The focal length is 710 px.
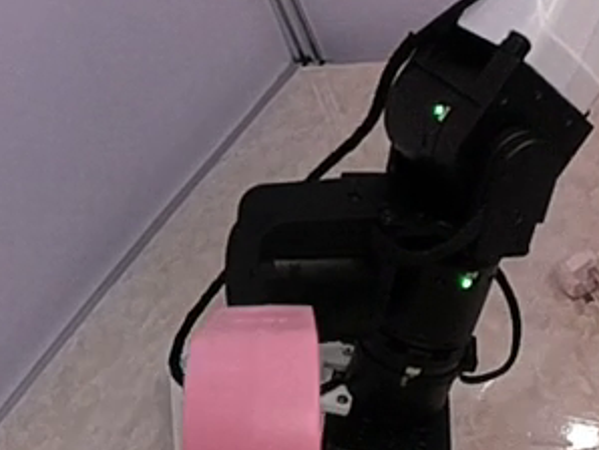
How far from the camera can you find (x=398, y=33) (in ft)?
3.176

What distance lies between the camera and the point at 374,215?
0.973ft

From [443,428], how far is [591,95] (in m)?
0.187

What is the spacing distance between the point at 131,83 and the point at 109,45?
53 millimetres

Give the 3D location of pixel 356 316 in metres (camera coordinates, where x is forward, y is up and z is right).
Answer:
(0.310, -0.040, 0.025)

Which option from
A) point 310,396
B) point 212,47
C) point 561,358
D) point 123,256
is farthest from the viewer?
point 212,47

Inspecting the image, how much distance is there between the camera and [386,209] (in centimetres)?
29.8

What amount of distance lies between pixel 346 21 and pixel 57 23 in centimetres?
44.0

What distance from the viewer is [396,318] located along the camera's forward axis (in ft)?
1.056

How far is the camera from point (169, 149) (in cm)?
85.3

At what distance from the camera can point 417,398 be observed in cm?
35.2

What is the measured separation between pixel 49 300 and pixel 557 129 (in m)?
0.586

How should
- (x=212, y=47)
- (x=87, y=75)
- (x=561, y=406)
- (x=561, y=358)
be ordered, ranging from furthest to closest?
1. (x=212, y=47)
2. (x=87, y=75)
3. (x=561, y=358)
4. (x=561, y=406)

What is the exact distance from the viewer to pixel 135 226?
81.3cm

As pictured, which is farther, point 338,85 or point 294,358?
point 338,85

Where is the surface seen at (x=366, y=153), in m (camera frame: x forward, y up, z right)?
(0.754, 0.076, 0.072)

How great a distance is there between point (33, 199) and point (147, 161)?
165 mm

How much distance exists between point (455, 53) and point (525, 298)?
289 millimetres

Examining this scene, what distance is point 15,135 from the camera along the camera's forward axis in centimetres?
67.4

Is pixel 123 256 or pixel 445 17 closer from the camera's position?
pixel 445 17

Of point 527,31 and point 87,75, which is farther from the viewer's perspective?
point 87,75

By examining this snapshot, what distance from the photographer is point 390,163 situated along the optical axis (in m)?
0.319

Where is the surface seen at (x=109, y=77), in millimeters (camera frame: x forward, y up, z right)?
(770, 168, -212)
